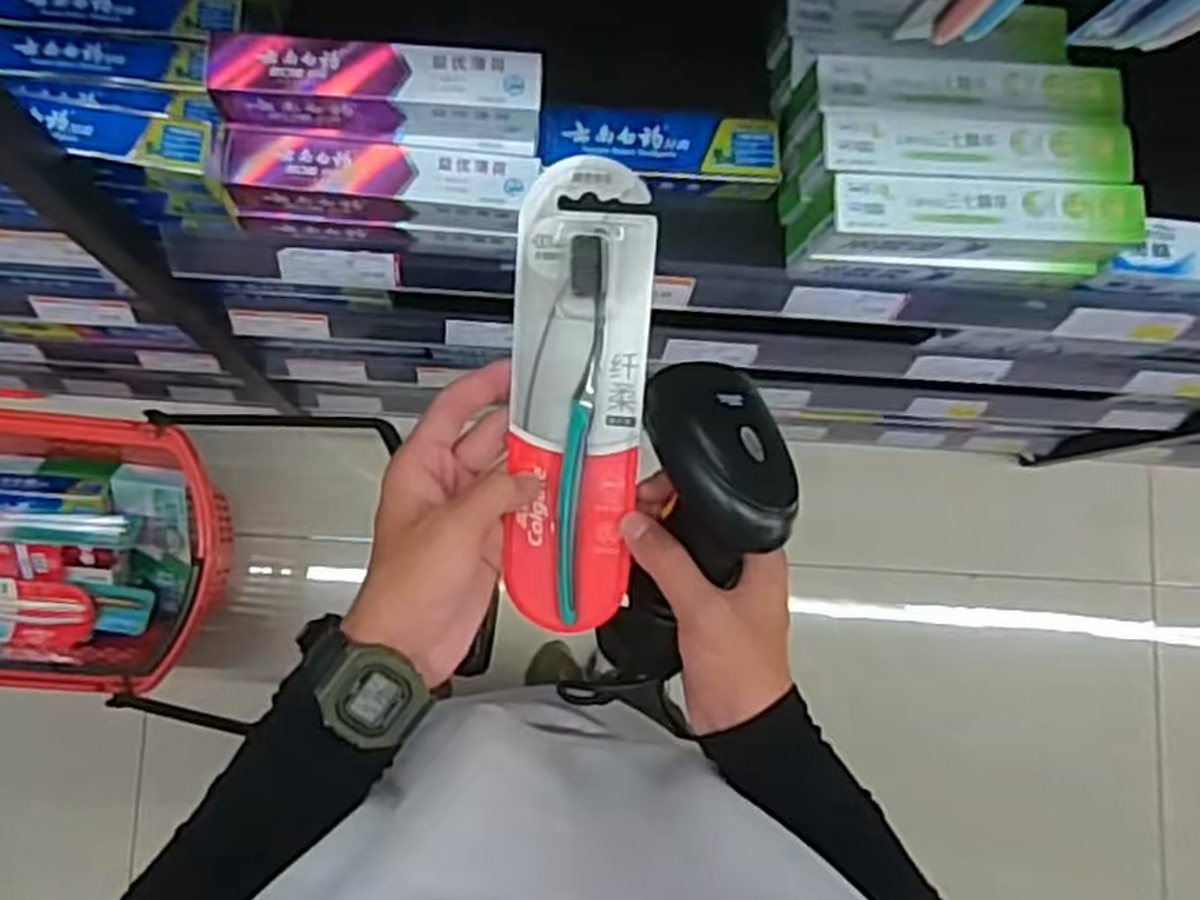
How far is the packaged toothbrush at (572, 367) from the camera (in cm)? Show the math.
Edges: (592, 158), (557, 634)
Physical span across the line of sight ≈ 22.4 cm
Span in pixels = √((592 - 557)² + (634 - 158)²) = 477 px
Focal length ≈ 950 px
Depth = focal length · physical span / span in pixels = 950 · 22.4 / 477 = 44.6 cm
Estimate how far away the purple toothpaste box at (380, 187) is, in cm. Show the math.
Edges: (219, 163), (537, 179)
Physical span across the line of sight ≈ 22.8 cm
Span in pixels = √((537 - 219)² + (179 - 163)²) = 318 px
Depth = focal length · physical span / span in pixels = 950 · 22.8 / 318 = 68.1 cm
